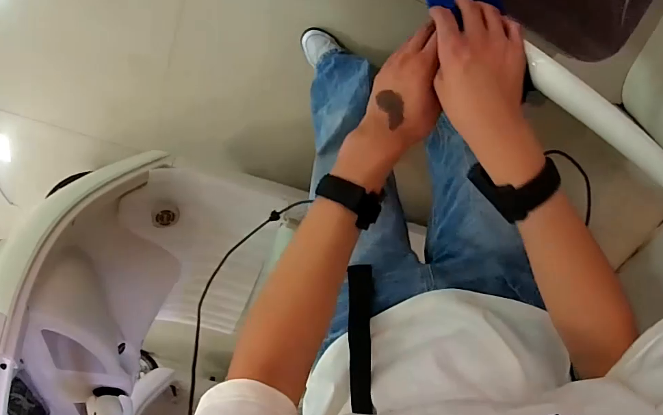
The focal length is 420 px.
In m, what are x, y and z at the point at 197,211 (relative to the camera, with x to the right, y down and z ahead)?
(-0.392, 0.010, 1.193)

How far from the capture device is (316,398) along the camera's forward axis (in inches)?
19.30

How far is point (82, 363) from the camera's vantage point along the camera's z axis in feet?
2.874

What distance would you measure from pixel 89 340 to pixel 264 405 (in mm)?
760

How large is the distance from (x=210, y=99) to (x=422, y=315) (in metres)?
1.183

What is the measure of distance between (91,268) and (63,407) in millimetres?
461

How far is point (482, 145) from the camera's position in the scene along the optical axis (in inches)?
13.64

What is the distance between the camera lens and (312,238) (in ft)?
1.183

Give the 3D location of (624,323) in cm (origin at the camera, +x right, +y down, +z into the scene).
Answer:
(27.4, 10.5, 31.2)

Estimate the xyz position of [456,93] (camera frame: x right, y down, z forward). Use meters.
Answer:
(0.108, -0.100, 0.348)

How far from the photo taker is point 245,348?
347 millimetres

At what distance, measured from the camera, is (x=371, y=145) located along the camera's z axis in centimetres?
38.9

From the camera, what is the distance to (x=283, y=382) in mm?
344

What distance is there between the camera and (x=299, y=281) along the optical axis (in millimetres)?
351

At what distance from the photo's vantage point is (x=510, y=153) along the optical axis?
334mm
